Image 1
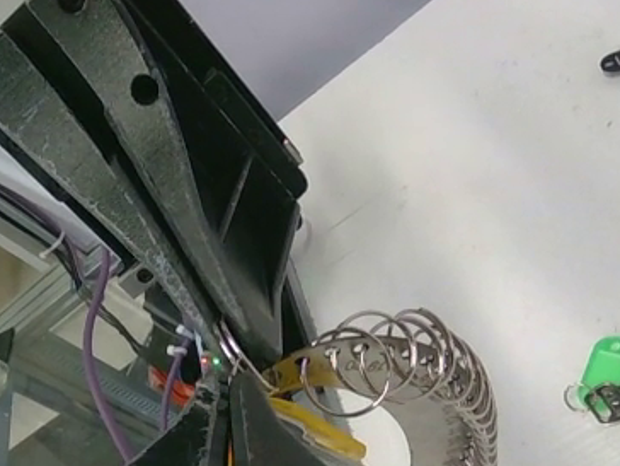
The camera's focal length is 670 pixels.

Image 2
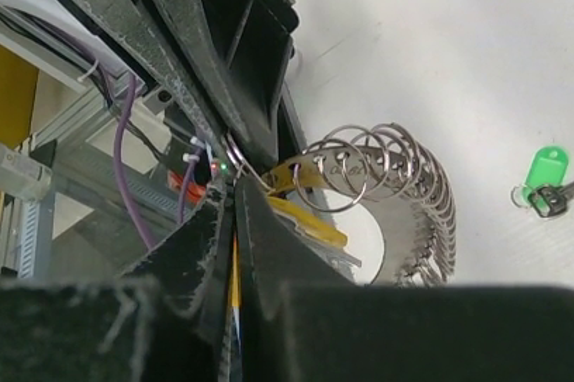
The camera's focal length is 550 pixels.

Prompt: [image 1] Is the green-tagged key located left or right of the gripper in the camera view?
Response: right

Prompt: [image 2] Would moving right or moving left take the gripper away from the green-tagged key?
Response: left

